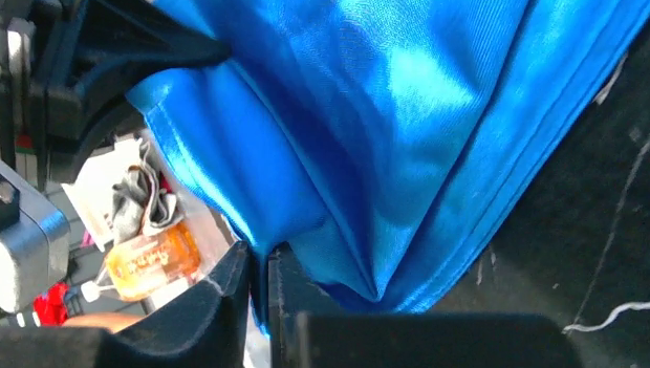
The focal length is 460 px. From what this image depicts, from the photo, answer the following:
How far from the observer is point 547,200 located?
117 millimetres

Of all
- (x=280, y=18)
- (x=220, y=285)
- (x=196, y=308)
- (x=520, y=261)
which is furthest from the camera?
(x=280, y=18)

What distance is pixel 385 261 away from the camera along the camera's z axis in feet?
0.514

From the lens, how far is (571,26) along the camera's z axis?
0.093 m

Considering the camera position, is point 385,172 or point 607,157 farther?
point 385,172

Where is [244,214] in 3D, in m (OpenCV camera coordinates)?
(-0.027, 0.010, 0.149)

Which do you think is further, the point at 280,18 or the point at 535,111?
the point at 280,18

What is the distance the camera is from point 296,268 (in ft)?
0.399

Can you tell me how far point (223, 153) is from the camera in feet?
0.550

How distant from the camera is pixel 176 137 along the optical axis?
0.561ft

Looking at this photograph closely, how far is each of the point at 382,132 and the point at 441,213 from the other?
0.103 feet

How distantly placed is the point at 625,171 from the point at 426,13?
58 millimetres

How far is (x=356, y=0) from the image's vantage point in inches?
5.45

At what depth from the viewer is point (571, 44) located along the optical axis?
3.70 inches

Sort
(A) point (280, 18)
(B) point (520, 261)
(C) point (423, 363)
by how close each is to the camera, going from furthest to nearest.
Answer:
(A) point (280, 18)
(B) point (520, 261)
(C) point (423, 363)

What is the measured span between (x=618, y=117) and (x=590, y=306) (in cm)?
5.0

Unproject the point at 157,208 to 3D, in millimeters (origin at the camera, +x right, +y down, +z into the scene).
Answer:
(-286, 41, 753)

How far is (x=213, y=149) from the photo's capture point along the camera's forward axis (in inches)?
6.61

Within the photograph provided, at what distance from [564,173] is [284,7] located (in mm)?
115

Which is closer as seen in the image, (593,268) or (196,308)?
(196,308)

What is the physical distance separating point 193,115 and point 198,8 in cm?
7.7

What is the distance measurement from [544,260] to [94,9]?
21.3 centimetres

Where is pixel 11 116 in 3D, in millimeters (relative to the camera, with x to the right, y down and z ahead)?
(-119, -26, 162)
